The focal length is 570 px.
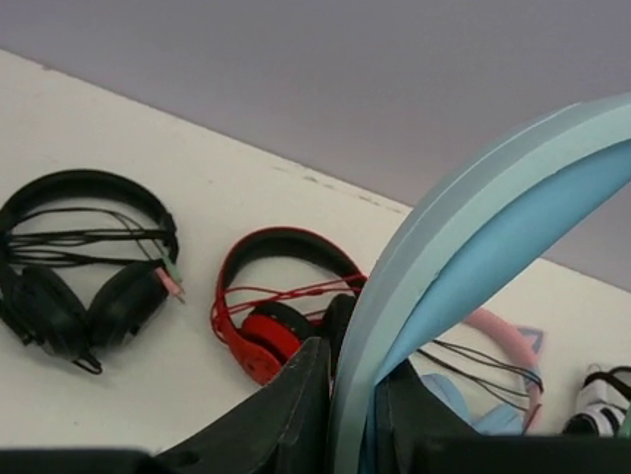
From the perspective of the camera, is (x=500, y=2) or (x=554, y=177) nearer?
(x=554, y=177)

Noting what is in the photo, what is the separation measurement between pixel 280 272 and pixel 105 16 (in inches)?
12.57

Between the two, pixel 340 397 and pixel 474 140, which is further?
pixel 474 140

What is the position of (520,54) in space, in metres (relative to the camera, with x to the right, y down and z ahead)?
(0.196, -0.173, 0.539)

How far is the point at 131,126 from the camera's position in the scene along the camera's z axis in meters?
0.696

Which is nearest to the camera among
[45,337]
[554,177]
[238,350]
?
[554,177]

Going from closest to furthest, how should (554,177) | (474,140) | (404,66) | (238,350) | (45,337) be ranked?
(554,177) < (45,337) < (238,350) < (404,66) < (474,140)

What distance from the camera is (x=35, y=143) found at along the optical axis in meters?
0.650

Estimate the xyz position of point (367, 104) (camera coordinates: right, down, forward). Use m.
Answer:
(0.058, -0.144, 0.634)

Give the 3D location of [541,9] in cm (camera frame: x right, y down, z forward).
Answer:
(19.9, -20.0, 50.1)

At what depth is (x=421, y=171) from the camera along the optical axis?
694 millimetres

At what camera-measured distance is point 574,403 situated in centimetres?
65.5

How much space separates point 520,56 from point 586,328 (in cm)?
38.2

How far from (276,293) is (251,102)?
224 mm

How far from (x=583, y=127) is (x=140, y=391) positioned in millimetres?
513

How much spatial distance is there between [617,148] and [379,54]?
496 mm

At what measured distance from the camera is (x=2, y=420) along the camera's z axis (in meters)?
0.501

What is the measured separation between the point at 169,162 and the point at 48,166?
124 millimetres

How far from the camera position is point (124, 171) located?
663 mm

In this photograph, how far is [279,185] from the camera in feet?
2.327

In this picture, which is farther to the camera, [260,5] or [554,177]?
[260,5]

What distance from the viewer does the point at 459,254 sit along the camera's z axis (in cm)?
11.1

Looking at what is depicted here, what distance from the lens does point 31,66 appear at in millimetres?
701
